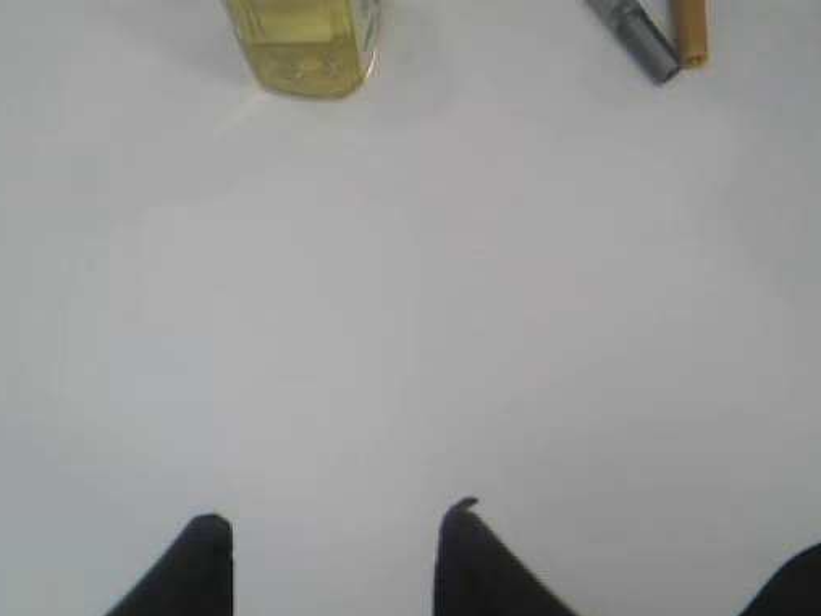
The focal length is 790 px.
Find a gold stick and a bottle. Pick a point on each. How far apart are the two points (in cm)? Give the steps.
Gold stick: at (687, 25), depth ≈ 36.3 cm
Bottle: at (299, 41), depth ≈ 35.3 cm
Difference in the image plane ≈ 17.6 cm
Depth difference = 36.3 - 35.3 = 1.0 cm
Straight-line distance = √(difference in the image plane² + depth difference²) = √(17.6² + 1.0²) = 17.6 cm
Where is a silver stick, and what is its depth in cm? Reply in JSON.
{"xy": [631, 31], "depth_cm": 36.7}
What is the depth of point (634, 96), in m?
0.369
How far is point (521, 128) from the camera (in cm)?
37.4
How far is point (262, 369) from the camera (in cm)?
37.1
